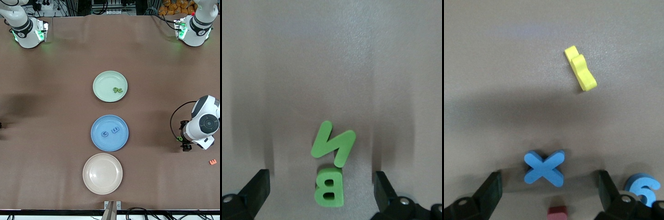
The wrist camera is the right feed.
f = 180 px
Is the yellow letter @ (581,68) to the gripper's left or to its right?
My answer: right.
